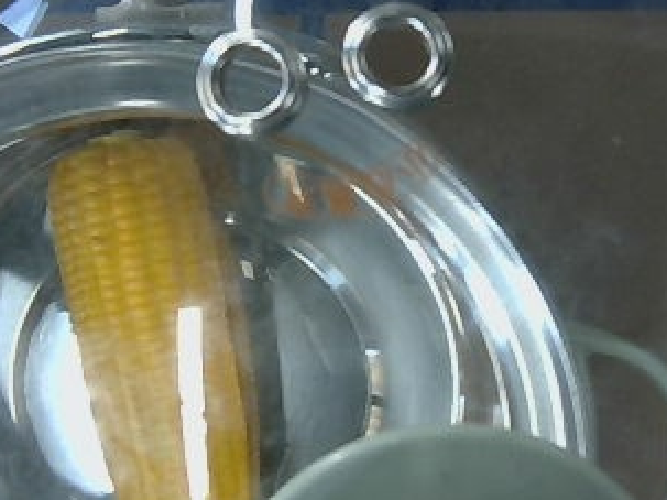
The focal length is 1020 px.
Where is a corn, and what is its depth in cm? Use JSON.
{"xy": [141, 252], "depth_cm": 26.1}
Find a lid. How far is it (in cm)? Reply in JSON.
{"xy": [152, 168], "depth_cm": 25.0}
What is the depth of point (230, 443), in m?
0.288
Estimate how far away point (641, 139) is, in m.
0.394
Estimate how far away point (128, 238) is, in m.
0.258
